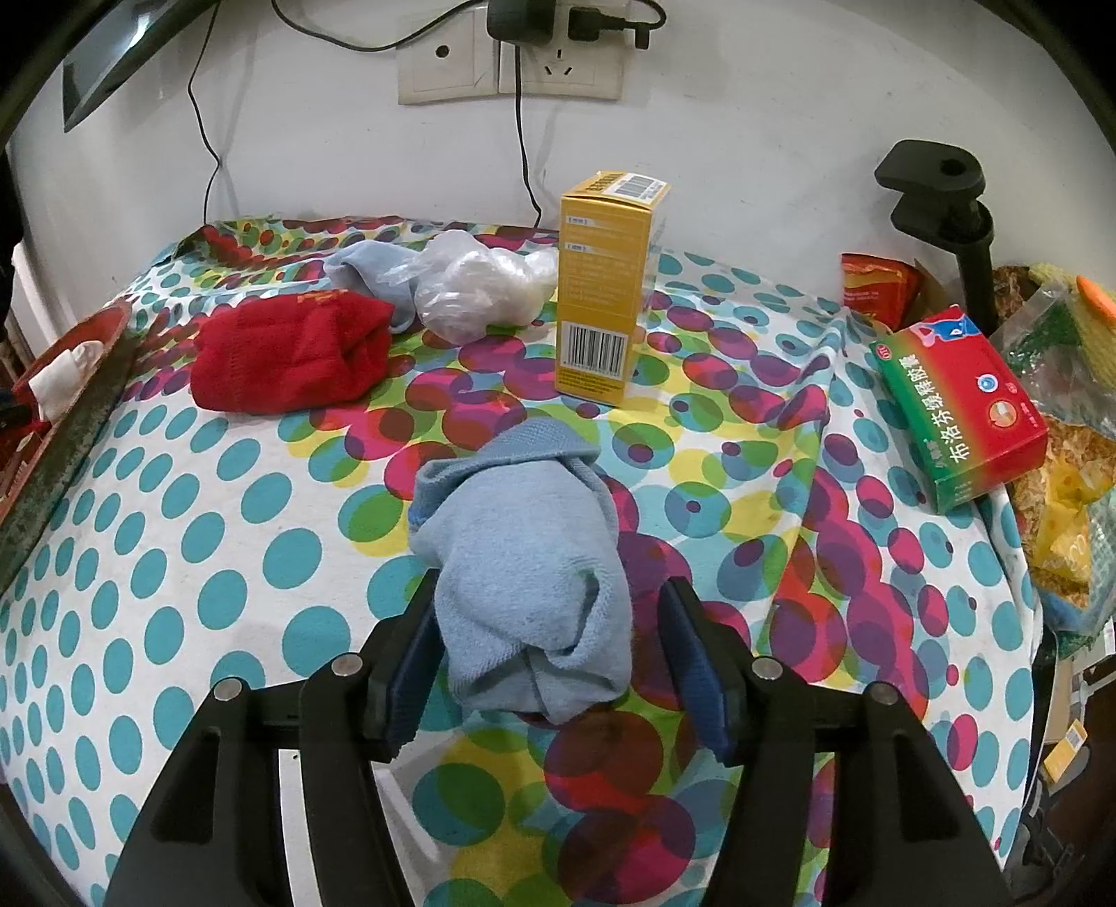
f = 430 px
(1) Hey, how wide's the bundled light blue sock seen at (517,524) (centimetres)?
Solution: approximately 4.1 centimetres
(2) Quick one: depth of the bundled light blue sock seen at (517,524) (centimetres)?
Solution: approximately 9.1 centimetres
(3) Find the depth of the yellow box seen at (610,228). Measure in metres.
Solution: approximately 0.120 metres
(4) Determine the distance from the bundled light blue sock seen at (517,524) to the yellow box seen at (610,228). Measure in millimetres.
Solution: approximately 96 millimetres
